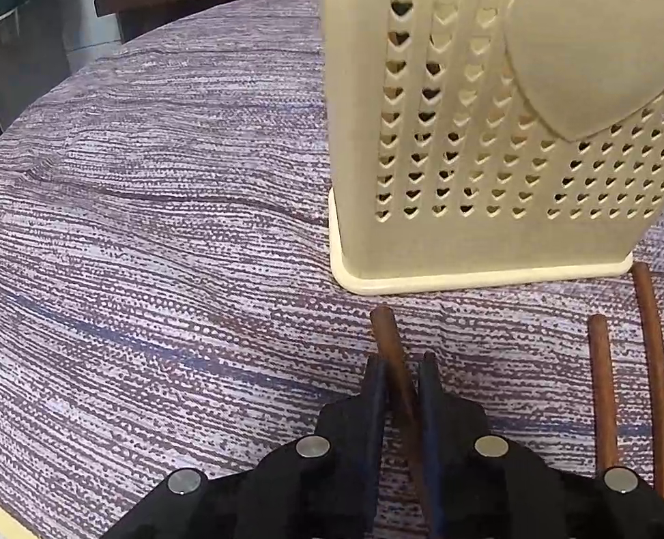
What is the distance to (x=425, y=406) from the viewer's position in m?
0.094

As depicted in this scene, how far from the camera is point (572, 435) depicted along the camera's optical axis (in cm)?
11.2

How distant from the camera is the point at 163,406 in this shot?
0.419ft

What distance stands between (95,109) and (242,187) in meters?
0.165

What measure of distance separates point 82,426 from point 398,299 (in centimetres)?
12.6

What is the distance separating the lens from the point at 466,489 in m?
0.067

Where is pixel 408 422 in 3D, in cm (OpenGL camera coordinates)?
(2.2, -4.6, -11.7)

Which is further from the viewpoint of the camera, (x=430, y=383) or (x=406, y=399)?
(x=406, y=399)

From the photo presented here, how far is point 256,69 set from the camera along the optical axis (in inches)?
10.51

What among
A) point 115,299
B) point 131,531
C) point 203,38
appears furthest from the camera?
point 203,38

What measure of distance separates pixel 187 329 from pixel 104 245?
0.216 feet

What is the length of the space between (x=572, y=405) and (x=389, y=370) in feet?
0.209

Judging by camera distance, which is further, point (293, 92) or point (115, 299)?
point (293, 92)

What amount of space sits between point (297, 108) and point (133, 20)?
2.213 ft

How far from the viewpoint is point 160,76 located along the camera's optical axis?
0.893 feet

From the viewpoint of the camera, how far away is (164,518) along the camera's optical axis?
0.196 feet

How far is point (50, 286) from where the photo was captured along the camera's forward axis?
0.161 m

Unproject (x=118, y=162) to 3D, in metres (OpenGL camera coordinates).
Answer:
(-0.124, 0.059, -0.212)

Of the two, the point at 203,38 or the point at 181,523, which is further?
the point at 203,38

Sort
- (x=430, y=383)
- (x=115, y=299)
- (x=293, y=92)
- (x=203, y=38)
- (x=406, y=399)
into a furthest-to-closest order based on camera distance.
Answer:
1. (x=203, y=38)
2. (x=293, y=92)
3. (x=115, y=299)
4. (x=406, y=399)
5. (x=430, y=383)

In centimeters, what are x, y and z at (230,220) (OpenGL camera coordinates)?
(-4.4, 2.1, -17.5)

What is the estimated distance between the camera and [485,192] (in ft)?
0.382

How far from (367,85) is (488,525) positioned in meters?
0.094
